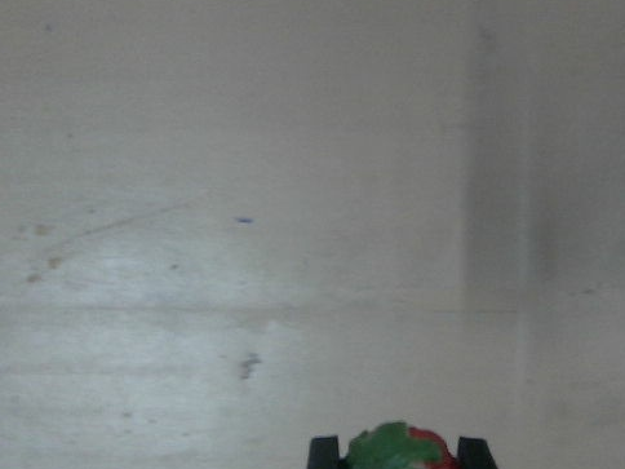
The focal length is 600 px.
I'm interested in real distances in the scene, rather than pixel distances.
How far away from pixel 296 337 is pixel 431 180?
0.08 meters

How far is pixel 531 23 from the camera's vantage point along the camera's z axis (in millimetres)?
217

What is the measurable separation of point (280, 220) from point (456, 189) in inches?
2.73

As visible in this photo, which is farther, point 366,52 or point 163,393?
point 163,393

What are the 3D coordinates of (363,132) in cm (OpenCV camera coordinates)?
(1.9, -3.9, 22.9)

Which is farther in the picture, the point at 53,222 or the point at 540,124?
the point at 53,222

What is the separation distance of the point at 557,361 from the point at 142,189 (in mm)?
179

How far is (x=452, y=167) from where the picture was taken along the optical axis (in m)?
0.23

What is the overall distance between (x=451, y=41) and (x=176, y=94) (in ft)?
0.34

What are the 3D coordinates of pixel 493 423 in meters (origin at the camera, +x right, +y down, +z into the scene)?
(0.075, 0.078, 0.242)

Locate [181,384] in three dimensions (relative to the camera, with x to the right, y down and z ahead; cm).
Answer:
(-5.4, 6.3, 25.2)

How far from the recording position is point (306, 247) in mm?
238

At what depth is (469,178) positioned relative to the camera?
228mm

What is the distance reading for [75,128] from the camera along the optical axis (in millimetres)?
239

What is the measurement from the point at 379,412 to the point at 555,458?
7.7cm

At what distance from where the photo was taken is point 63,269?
249mm

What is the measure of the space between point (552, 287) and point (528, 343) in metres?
0.02

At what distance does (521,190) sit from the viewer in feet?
0.74

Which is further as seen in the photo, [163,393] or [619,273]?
[163,393]

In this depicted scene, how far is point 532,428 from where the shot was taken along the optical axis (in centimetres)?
24.0

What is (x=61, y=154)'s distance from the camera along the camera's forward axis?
0.792 feet
